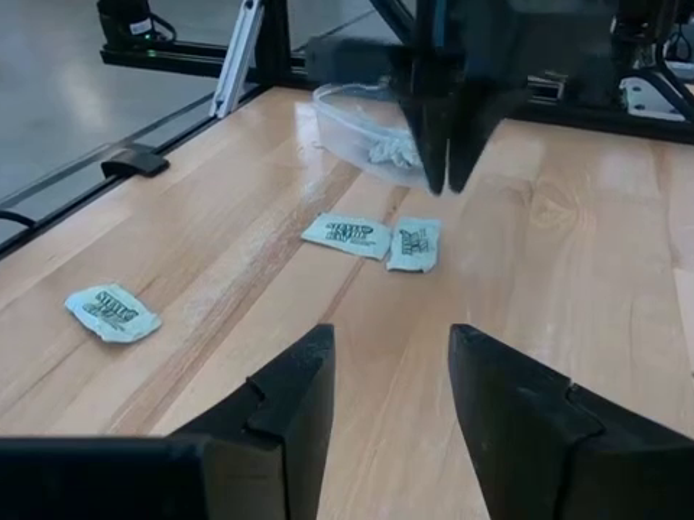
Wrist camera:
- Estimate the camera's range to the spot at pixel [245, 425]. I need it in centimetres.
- From where the picture was taken, the spot at pixel [245, 425] is about 6.1 centimeters away.
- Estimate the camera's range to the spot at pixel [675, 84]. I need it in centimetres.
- From where the picture was taken, the spot at pixel [675, 84] is about 43.3 centimeters away.
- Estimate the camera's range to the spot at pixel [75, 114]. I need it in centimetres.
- From where the picture was taken, the spot at pixel [75, 114] is about 256.2 centimeters away.
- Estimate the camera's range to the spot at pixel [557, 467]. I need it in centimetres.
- From where the picture was taken, the spot at pixel [557, 467] is about 6.1 centimeters away.
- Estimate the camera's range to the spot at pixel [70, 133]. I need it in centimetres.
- From where the picture was taken, the spot at pixel [70, 133] is about 238.9 centimeters away.
